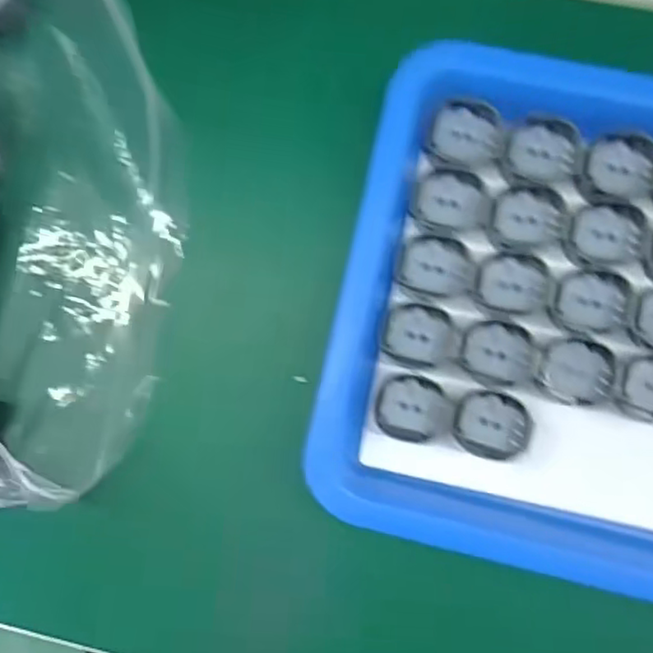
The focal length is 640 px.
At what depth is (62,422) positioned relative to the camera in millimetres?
258

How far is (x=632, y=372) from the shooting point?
0.768 feet

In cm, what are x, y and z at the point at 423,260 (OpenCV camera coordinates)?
(3.7, -2.5, 24.3)

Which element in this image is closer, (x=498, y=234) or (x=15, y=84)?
(x=498, y=234)

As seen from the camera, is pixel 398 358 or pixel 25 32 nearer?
pixel 398 358

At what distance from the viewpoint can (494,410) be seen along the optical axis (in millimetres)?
236

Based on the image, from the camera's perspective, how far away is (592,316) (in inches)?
9.29

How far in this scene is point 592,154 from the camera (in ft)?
0.79

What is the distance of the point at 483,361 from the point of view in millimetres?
237

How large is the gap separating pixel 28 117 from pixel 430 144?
16.6 centimetres

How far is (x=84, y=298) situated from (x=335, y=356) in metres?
0.11

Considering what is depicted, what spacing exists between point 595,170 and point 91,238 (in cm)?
19.8

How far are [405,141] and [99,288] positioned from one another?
13.5 cm

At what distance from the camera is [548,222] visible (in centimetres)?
24.0

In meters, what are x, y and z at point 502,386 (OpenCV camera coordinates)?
(0.065, 0.022, 0.235)

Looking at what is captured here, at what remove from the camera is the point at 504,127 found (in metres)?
0.24

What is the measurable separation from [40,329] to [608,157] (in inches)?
9.11

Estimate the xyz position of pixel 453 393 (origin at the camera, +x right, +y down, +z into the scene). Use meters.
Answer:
(0.047, 0.025, 0.237)

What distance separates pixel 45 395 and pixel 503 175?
7.89 inches

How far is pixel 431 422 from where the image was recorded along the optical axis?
23.8cm

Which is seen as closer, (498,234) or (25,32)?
(498,234)
